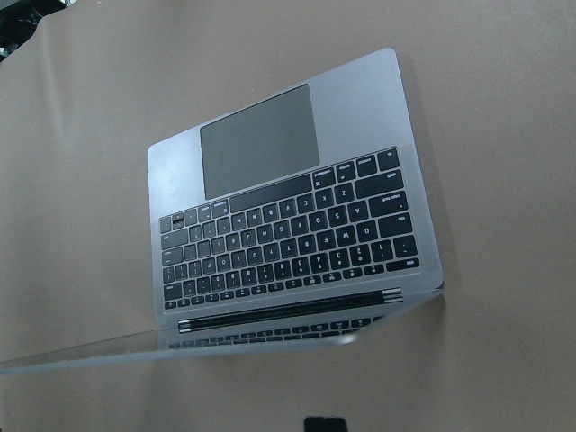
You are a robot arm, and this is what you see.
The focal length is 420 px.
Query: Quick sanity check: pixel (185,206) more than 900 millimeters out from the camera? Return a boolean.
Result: false
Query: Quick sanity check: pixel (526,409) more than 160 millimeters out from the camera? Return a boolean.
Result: true
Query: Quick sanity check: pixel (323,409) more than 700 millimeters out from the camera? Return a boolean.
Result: false
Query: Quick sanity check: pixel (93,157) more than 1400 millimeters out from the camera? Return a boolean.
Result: false
